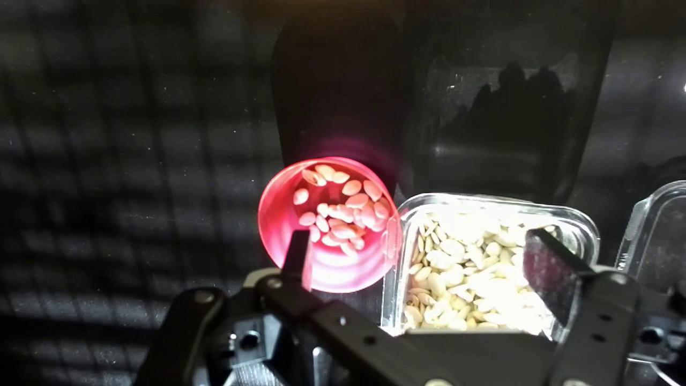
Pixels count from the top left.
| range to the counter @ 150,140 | 37.9 centimetres |
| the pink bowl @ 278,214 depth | 35.6 centimetres |
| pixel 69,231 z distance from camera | 44.8 centimetres |
